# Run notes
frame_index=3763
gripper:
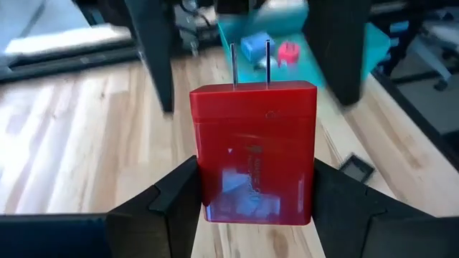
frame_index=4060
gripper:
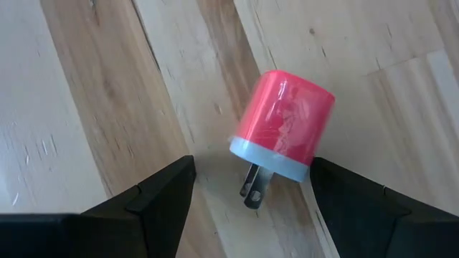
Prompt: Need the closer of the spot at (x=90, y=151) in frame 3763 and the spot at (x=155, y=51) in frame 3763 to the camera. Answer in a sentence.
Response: Between the spot at (x=155, y=51) in frame 3763 and the spot at (x=90, y=151) in frame 3763, the nearer to the camera turns out to be the spot at (x=155, y=51) in frame 3763.

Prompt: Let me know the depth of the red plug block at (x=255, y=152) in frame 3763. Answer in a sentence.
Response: Measured from the camera, the red plug block at (x=255, y=152) in frame 3763 is 8.6 cm away.

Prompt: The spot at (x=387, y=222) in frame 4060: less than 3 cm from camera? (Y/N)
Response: N

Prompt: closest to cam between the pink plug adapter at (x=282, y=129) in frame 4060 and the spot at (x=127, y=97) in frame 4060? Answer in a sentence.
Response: Of the pink plug adapter at (x=282, y=129) in frame 4060 and the spot at (x=127, y=97) in frame 4060, the lower depth value goes to the pink plug adapter at (x=282, y=129) in frame 4060.

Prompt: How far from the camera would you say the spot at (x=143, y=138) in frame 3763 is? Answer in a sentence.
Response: Judging by eye, the spot at (x=143, y=138) in frame 3763 is 36.8 cm from the camera.

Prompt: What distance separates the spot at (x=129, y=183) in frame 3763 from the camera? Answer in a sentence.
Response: The spot at (x=129, y=183) in frame 3763 sits 32.1 cm from the camera.

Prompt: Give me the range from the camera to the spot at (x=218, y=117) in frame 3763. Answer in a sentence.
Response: The distance between the lens and the spot at (x=218, y=117) in frame 3763 is 8.4 cm.

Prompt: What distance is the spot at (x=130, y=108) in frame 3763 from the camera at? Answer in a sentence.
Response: The camera's distance to the spot at (x=130, y=108) in frame 3763 comes out to 41.2 cm.

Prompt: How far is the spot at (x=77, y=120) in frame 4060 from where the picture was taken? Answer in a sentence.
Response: Measured from the camera, the spot at (x=77, y=120) in frame 4060 is 9.9 cm away.

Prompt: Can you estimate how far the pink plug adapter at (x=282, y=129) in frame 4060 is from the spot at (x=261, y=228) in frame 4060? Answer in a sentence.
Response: The estimated distance from the pink plug adapter at (x=282, y=129) in frame 4060 to the spot at (x=261, y=228) in frame 4060 is 5.1 cm.

